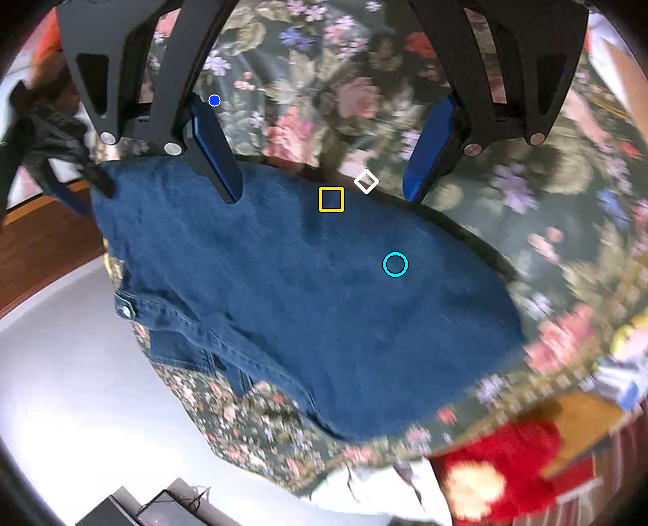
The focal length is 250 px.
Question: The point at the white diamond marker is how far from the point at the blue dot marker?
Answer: 16.0 centimetres

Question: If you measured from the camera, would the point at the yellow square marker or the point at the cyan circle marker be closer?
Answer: the point at the cyan circle marker

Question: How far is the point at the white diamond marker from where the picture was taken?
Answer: 17.6 centimetres

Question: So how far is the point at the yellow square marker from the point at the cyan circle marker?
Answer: 5.8 centimetres

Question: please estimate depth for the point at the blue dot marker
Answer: 17.5 centimetres

